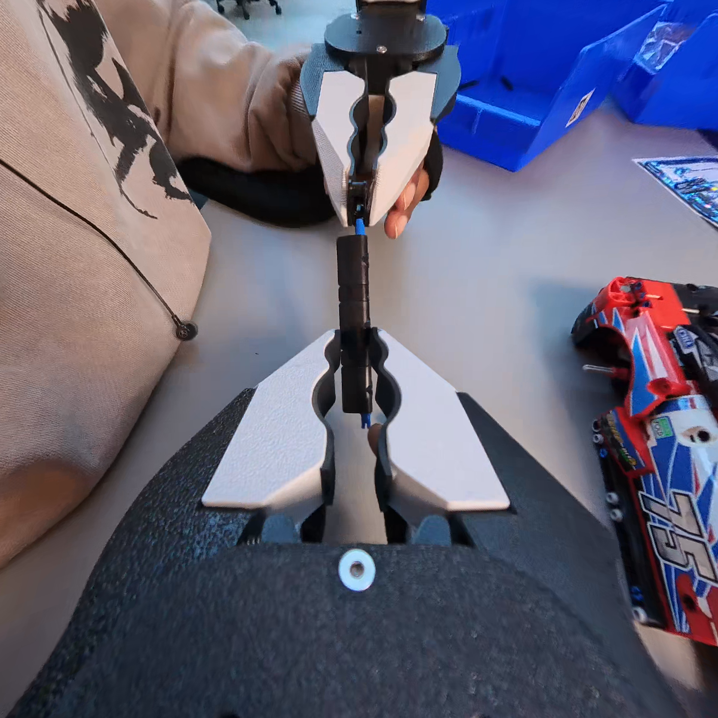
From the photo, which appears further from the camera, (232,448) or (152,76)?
(152,76)

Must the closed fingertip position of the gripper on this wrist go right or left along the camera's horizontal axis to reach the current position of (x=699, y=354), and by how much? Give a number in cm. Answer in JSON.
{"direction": "right", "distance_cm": 16.5}

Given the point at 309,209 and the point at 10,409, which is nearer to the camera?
the point at 10,409

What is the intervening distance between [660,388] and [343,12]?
4.937 m

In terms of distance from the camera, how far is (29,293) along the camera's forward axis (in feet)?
0.454

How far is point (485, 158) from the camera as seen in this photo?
346mm

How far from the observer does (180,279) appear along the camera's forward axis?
0.212 m

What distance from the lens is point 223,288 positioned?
0.777ft

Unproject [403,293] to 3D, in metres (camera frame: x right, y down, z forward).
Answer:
(0.035, -0.052, 0.239)

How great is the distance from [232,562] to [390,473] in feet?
0.118

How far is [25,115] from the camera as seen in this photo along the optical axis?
142 mm

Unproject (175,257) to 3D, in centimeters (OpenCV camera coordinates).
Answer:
(-13.0, -7.2, 21.3)

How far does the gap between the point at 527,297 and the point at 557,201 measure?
5.97 inches

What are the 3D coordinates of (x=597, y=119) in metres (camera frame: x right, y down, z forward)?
(0.334, -0.335, 0.421)

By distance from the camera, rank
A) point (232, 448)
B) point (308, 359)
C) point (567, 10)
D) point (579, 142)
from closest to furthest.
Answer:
point (232, 448) < point (308, 359) < point (579, 142) < point (567, 10)

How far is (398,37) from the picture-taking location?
176 mm

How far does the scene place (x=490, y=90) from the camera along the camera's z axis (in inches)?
18.32

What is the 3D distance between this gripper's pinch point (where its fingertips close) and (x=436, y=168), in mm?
120

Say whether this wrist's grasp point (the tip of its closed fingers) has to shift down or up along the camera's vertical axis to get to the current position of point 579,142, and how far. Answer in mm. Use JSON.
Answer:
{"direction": "up", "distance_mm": 261}

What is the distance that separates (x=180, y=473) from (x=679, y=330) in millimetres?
230

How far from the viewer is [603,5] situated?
0.389 metres

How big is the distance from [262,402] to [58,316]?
136 mm

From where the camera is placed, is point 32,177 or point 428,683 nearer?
point 428,683

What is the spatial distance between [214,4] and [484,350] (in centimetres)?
482.3

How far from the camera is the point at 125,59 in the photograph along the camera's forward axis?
0.237m

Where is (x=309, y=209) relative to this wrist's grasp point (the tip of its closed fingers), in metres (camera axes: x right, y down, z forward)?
(-0.045, -0.121, 0.121)

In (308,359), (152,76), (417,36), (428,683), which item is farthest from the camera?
(152,76)
